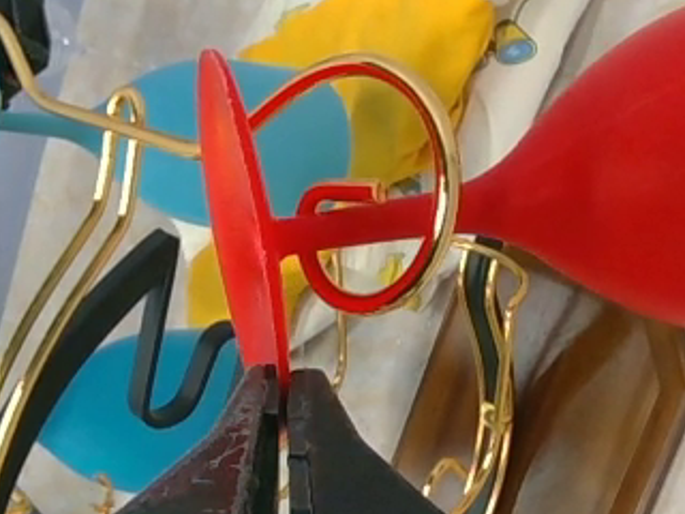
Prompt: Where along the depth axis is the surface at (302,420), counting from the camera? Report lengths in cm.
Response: That's 11.3 cm.

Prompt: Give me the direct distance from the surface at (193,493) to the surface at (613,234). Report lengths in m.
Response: Around 0.101 m.

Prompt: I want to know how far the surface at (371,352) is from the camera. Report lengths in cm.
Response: About 51.3 cm.

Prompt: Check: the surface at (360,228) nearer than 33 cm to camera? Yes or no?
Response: yes

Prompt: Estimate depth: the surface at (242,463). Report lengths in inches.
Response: Roughly 3.8 in.

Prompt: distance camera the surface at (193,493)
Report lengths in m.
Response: Estimated at 0.088 m.

